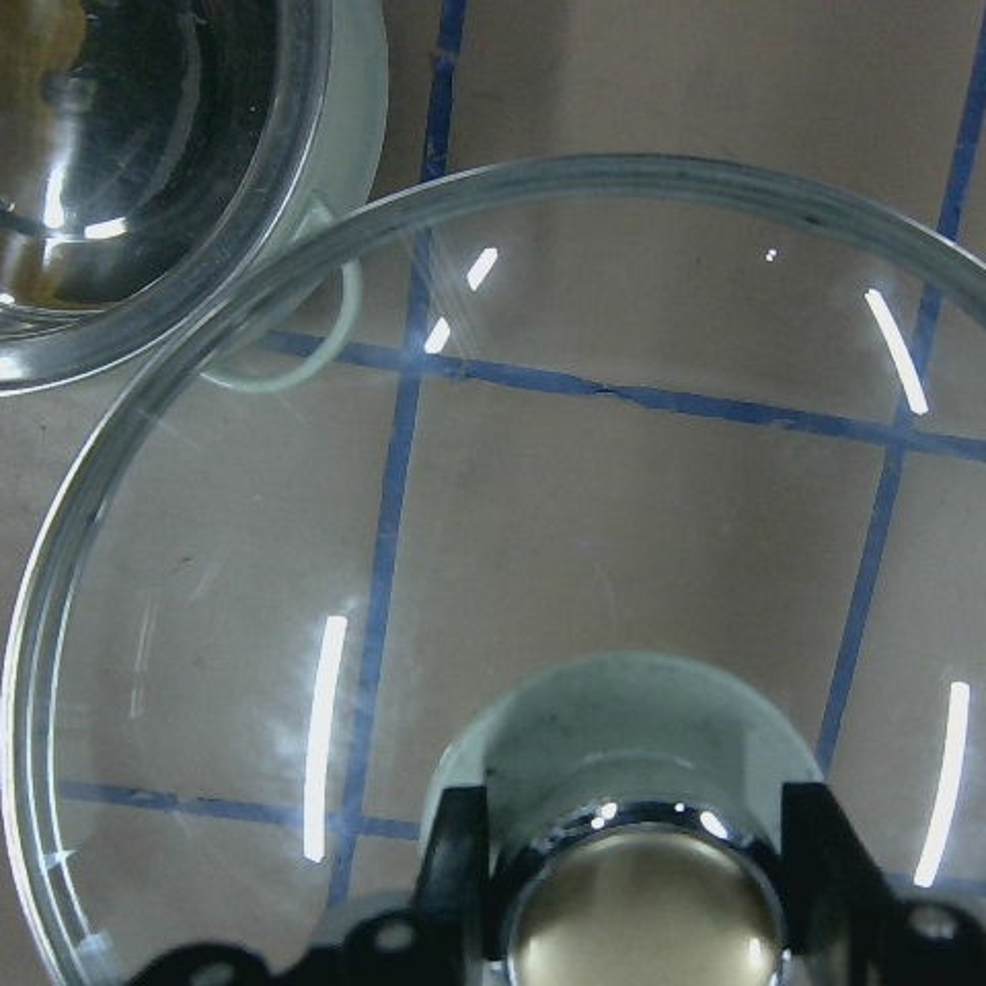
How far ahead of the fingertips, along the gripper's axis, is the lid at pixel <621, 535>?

The lid at pixel <621, 535> is 12.1 inches ahead.

